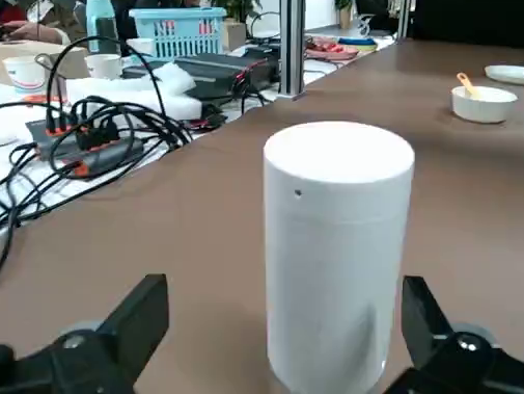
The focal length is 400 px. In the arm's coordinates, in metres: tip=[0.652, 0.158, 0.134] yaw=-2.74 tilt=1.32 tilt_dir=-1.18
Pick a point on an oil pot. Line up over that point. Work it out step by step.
Oil pot: pixel (337, 247)
Where the gripper would land: (287, 281)
Gap right in the picture ≈ 0.019 m
Gap up in the picture ≈ -0.005 m, after correcting for the viewing angle (in raw pixels, the point is above the landing spot)
Picture right, in the arm's axes = (cos(yaw), sin(yaw)) = (cos(-2.74), sin(-2.74)) = (-0.920, -0.391)
Picture up, in the arm's axes = (-sin(yaw), cos(yaw)) = (0.391, -0.920)
Move = gap right × picture right + gap up × picture up = 0.019 × (-0.920, -0.391) + (-0.005) × (0.391, -0.920) = (-0.019, -0.003) m
Goal = tip + move = (0.652, 0.158) + (-0.019, -0.003) = (0.633, 0.155) m
Length of the move = √((-0.019)² + (-0.003)²) = 0.019 m
Lined up before moving (within 0.02 m)? 0.019 < 0.02, so yes
